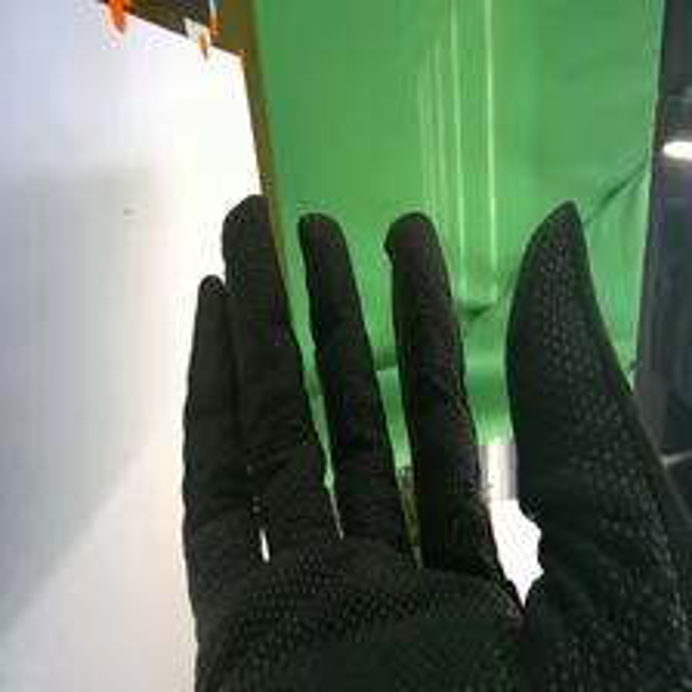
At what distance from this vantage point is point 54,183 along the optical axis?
0.166m

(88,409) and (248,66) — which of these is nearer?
(88,409)

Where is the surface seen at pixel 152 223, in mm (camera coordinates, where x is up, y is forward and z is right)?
(45, 230, -130)

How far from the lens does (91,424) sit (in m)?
0.177

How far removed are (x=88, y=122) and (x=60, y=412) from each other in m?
0.089

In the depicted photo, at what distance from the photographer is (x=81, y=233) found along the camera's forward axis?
7.04 inches

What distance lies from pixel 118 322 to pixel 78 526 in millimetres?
64

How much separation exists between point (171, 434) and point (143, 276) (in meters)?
0.061

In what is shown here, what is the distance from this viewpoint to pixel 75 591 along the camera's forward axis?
0.164 meters

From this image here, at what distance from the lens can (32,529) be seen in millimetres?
148

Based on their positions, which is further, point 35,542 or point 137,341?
point 137,341

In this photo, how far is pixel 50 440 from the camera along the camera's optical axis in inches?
6.19

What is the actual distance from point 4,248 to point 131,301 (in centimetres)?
6.6

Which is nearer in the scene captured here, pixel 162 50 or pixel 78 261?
pixel 78 261

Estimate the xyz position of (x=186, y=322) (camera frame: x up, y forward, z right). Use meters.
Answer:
(0.009, 0.260, -0.121)

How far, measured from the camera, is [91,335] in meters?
0.180

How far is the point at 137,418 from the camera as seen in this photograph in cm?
20.7
